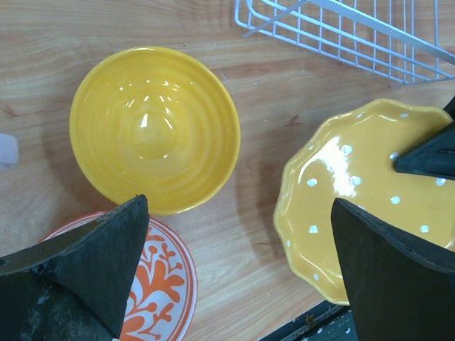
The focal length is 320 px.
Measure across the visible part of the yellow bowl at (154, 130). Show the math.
Real size ≈ 12.5 cm
Edge pixels: (72, 104), (237, 154)
Apparent size = √((237 − 72)² + (154 − 104)²) = 172 px
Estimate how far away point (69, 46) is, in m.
0.256
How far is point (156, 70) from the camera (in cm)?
24.9
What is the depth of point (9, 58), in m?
0.236
